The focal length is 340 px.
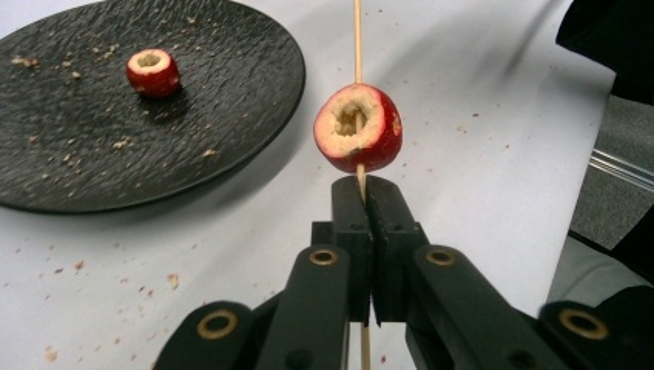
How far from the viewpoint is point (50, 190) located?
159mm

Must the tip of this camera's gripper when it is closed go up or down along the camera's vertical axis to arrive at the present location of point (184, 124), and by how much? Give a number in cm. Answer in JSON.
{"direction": "up", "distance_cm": 4.5}

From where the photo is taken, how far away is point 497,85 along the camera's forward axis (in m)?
0.253

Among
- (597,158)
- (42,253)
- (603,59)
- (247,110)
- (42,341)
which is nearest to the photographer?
(42,341)

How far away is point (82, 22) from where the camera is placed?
0.247 m

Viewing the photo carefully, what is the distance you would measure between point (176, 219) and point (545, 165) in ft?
0.718

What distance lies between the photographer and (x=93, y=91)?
21.6 cm

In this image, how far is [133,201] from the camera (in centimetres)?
15.3

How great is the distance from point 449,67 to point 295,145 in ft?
0.485

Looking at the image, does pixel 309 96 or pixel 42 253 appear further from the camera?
pixel 309 96

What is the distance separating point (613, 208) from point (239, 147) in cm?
118.9

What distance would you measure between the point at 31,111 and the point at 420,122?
0.240 m

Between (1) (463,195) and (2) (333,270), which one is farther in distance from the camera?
(1) (463,195)

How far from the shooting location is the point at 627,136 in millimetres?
1157

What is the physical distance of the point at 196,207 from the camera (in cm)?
17.9

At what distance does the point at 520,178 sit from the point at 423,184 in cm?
6.1

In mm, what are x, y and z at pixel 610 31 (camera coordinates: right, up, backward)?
(187, 102, -220)

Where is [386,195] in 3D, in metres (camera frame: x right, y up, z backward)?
(0.016, -0.003, -0.090)

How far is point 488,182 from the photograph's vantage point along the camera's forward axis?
0.648 ft

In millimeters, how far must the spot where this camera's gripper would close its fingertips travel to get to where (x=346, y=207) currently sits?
28

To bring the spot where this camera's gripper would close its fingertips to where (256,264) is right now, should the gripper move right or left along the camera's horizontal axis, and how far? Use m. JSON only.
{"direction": "left", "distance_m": 0.044}

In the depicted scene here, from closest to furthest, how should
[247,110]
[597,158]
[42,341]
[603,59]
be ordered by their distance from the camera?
[42,341]
[247,110]
[603,59]
[597,158]

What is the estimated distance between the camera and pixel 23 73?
21.5 centimetres

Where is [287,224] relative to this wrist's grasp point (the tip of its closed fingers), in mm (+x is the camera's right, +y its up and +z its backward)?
(-30, -13, -62)

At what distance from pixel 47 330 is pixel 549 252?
0.237 metres

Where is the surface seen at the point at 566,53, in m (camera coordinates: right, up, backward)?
(0.205, 0.113, -0.284)

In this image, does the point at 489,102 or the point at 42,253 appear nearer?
the point at 42,253
